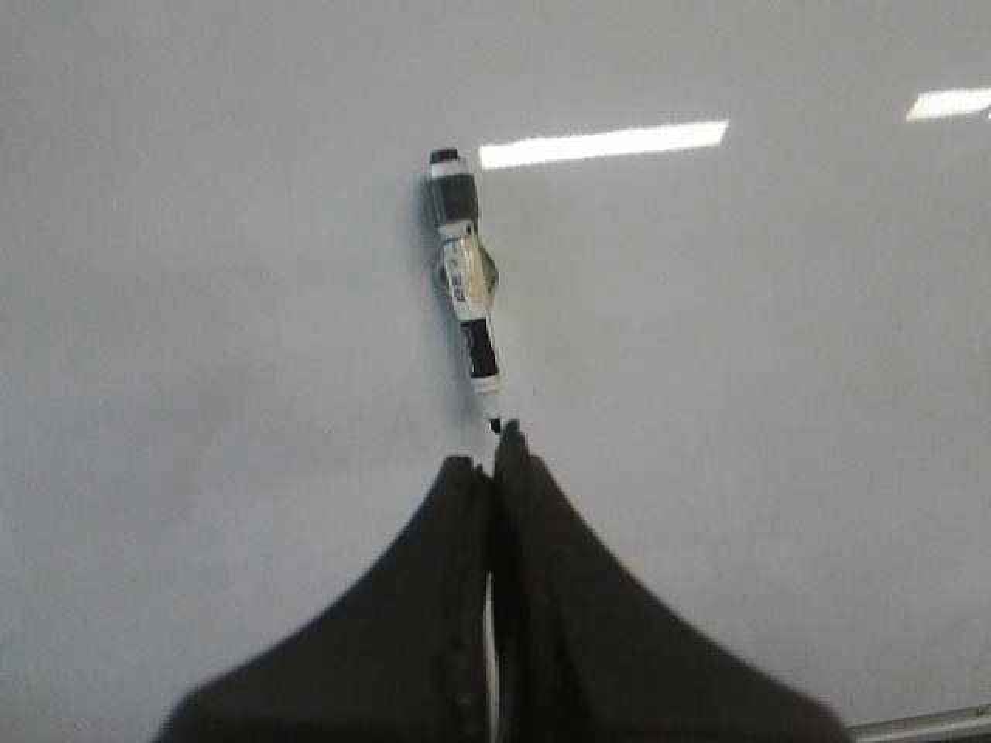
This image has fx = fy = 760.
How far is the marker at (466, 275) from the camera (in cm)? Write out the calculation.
Physical span: about 12.3 cm
Opposite edges: (452, 149), (482, 406)
Span in the image = sqrt((482 - 452)^2 + (406 - 149)^2) = 259 px
Distance from the camera = focal length * physical span / span in the image = 760 * 12.3 / 259 = 36.1 cm
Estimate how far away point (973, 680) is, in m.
0.434
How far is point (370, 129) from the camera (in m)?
0.364
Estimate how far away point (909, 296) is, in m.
0.395
